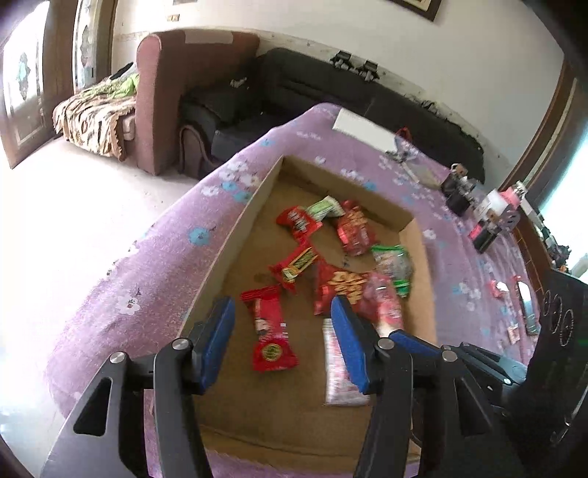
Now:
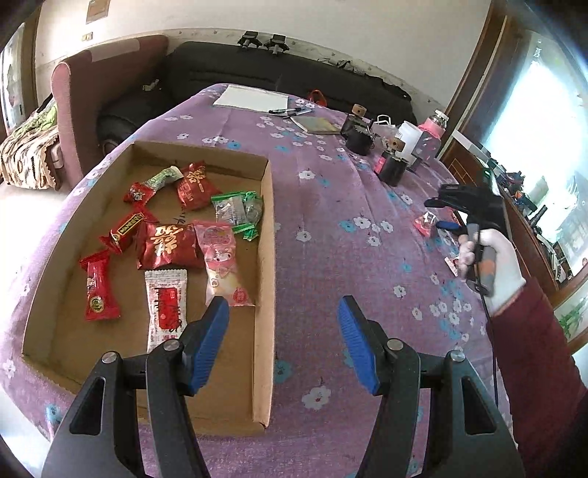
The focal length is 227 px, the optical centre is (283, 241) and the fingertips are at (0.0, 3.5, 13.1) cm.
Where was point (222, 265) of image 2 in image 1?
[397, 322]
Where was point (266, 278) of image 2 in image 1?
[423, 336]
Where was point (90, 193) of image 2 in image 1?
[249, 207]
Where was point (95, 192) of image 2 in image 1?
[252, 206]
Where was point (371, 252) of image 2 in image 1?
[469, 316]
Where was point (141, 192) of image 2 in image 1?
[303, 220]
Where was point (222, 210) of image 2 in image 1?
[385, 263]
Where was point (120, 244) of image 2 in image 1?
[295, 282]
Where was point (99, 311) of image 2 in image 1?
[273, 361]
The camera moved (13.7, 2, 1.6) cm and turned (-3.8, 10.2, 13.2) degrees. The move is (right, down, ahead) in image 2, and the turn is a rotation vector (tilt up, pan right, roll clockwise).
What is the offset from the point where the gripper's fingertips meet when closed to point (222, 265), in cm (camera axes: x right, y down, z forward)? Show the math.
Same point in image 1: (397, 322)
Lens distortion: too large to triangulate
Depth by eye ≈ 19.0 cm
Right of the camera = (x - centre x) * depth / focal length = (222 - 283) * 19.0 / 227 = -5.1 cm
Down from the camera = (y - centre y) * depth / focal length = (265 - 241) * 19.0 / 227 = 2.0 cm
From the fingertips = (right, down, depth) - fingertips = (-5.1, 2.0, 19.0) - (0.0, 3.5, 13.1) = (-5.1, -1.5, 5.9) cm
Is that point where the fingertips would close? no
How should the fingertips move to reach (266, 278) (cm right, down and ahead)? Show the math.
Same point in image 1: (423, 336)
Lens distortion: too large to triangulate
Depth by eye ≈ 18.9 cm
Right of the camera = (x - centre x) * depth / focal length = (266 - 283) * 18.9 / 227 = -1.4 cm
Down from the camera = (y - centre y) * depth / focal length = (278 - 241) * 18.9 / 227 = 3.1 cm
From the fingertips = (right, down, depth) - fingertips = (-1.4, 3.1, 18.9) - (0.0, 3.5, 13.1) = (-1.4, -0.4, 5.8) cm
Is that point where the fingertips would close? no
